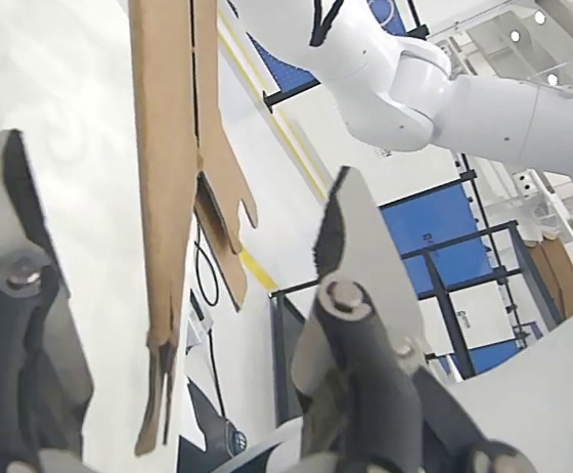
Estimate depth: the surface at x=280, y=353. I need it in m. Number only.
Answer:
2.24
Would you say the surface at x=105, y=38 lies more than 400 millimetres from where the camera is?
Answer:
Yes
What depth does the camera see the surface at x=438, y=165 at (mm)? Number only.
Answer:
3920
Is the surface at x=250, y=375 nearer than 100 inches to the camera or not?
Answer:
Yes
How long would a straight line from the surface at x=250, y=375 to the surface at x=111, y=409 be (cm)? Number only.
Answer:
165
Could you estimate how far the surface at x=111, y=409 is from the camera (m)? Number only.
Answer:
0.37
